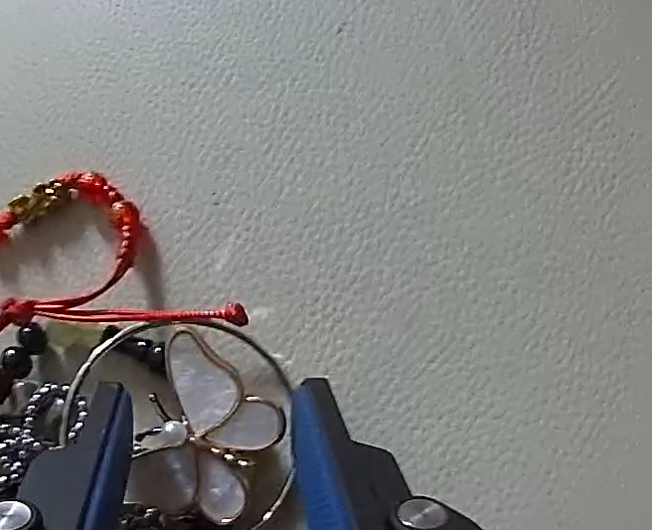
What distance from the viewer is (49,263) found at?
138 millimetres

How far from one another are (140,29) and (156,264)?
67mm

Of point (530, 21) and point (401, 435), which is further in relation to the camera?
point (530, 21)

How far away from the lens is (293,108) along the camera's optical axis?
14.4 centimetres

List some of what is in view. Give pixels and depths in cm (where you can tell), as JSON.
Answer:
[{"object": "ring", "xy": [218, 438]}, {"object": "white leather-topped table", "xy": [397, 10], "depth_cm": 14.9}, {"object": "red cord bracelet", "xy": [49, 229]}]

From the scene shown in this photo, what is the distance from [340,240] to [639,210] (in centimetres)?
7.3

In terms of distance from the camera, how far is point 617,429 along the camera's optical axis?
121 mm

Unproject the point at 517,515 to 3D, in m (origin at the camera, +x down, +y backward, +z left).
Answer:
(0.052, -0.119, -0.043)

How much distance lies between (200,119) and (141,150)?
16 mm

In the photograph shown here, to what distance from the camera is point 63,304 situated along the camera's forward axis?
13.1 centimetres

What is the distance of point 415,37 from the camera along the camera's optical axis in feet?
0.48

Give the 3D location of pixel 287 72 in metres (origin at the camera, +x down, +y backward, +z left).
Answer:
(-0.047, -0.146, 0.008)

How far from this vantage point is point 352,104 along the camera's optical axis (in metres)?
0.14

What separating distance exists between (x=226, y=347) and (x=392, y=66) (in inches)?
3.07

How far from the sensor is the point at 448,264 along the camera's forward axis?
0.436ft

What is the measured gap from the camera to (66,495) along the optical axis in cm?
7.8
